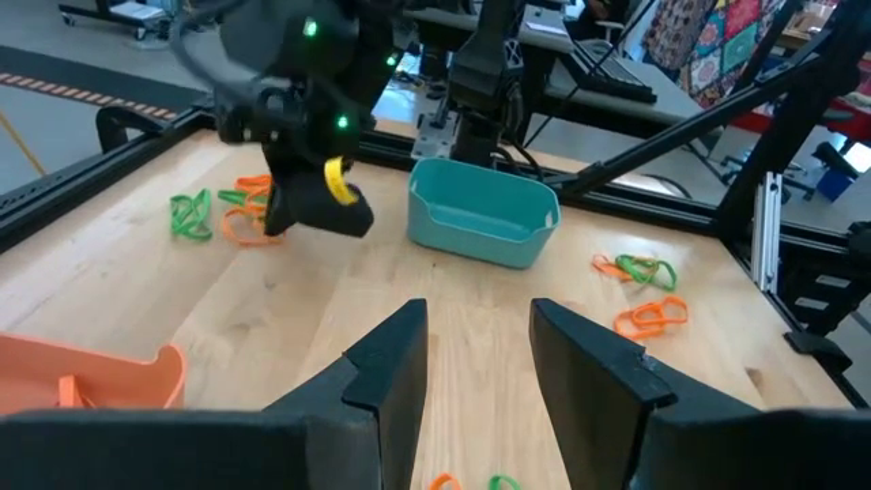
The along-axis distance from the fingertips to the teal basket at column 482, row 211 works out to 40 cm.
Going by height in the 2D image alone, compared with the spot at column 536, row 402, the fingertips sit higher.
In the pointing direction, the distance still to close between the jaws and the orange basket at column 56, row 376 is 11 cm.
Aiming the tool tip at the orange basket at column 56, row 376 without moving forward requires 23 cm to the left and 10 cm down.
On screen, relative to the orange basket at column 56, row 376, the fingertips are higher.
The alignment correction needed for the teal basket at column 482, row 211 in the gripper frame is 4 cm to the right and 8 cm down.
